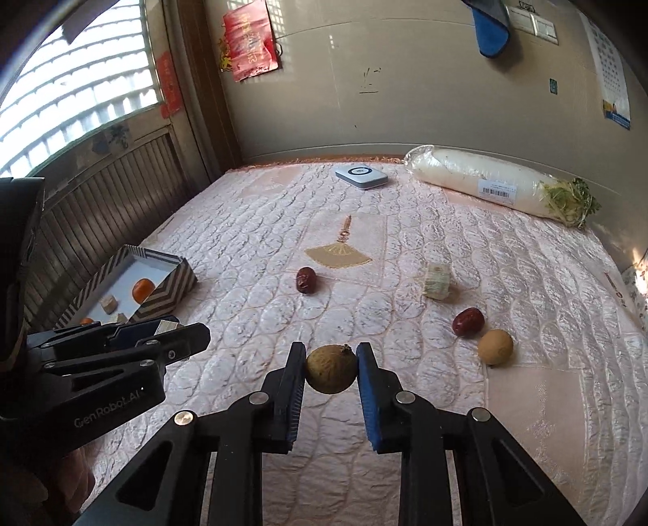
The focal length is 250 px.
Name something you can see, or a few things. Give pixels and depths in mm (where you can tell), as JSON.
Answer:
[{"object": "slatted wooden panel", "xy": [101, 202]}, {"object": "wrapped white radish", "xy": [498, 184], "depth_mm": 268}, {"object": "brown longan", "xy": [331, 367], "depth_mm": 104}, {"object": "red date", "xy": [305, 279], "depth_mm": 230}, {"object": "sugarcane chunk", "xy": [436, 279], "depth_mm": 188}]

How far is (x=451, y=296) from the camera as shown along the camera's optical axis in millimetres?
204

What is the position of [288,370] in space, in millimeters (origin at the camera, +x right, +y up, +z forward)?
(-15, -33, 96)

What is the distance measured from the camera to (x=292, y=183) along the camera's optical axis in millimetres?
446

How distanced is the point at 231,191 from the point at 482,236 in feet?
1.591

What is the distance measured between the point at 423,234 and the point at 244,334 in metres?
0.223

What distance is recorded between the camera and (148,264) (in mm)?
325

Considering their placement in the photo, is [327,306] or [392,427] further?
[327,306]

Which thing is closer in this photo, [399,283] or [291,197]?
[399,283]

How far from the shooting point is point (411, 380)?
0.522 ft

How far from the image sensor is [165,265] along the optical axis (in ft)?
0.954

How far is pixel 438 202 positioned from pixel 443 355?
0.244 m

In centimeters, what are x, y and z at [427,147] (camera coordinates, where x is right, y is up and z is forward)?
(16.3, 22.5, 33.1)

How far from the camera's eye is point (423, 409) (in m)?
0.069

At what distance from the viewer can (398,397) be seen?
0.076m

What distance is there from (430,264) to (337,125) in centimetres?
62.4

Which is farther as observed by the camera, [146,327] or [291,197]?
[291,197]

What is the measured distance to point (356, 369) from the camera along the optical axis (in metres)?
0.109
